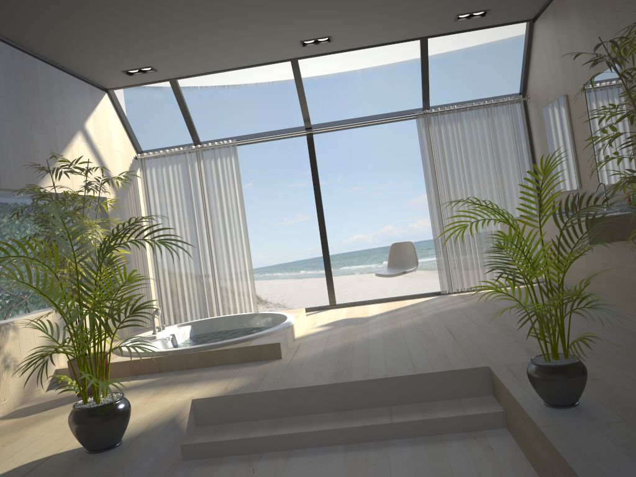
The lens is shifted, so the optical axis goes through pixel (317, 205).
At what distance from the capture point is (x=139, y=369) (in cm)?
431

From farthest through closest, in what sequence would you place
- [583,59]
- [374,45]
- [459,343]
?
[374,45]
[583,59]
[459,343]

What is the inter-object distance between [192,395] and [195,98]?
1363 cm

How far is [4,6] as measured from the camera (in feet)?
12.4

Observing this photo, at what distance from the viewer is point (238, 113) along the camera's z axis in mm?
16490

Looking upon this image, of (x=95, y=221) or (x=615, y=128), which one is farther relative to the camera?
(x=95, y=221)

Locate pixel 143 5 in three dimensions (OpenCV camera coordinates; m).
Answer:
(-1.29, -1.48, 4.06)

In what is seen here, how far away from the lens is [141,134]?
600 inches

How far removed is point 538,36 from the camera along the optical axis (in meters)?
5.55

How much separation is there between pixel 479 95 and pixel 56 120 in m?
13.2

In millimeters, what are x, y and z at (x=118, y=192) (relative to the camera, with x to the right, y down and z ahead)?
(-2148, -137, 5934)

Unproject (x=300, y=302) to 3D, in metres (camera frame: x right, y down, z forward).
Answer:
(-0.51, 2.90, 16.49)

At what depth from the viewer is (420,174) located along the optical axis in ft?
53.6

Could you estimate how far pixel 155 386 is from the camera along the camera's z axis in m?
3.91

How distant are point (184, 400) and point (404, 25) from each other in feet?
12.6

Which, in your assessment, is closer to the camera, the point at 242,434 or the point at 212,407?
the point at 242,434

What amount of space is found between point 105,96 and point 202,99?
10.5 m

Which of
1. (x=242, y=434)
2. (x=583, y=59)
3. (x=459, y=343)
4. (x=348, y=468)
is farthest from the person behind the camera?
(x=583, y=59)

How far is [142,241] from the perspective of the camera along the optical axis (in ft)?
20.9

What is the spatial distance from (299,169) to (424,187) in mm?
3777

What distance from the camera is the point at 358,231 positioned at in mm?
16592

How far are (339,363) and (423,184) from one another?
12958 mm

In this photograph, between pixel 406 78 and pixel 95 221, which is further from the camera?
pixel 406 78
